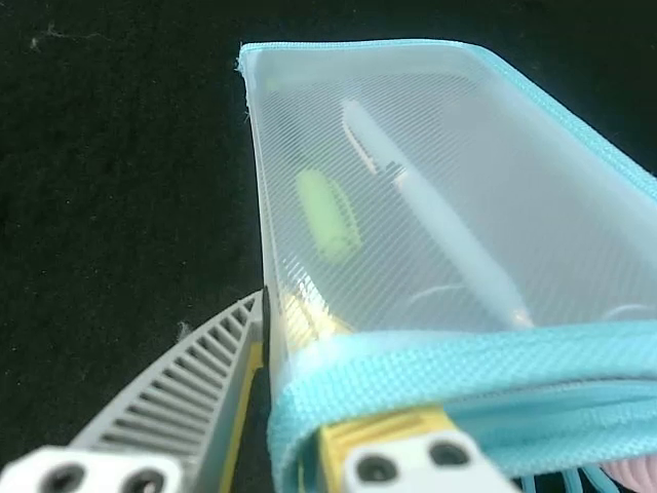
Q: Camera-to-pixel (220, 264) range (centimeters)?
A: Roughly 22.6 centimeters
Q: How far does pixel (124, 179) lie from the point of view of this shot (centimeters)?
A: Roughly 23.6 centimeters
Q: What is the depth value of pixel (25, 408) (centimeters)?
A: Roughly 20.0 centimeters
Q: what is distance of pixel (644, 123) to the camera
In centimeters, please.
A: Roughly 27.1 centimeters
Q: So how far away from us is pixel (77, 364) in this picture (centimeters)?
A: Roughly 20.7 centimeters
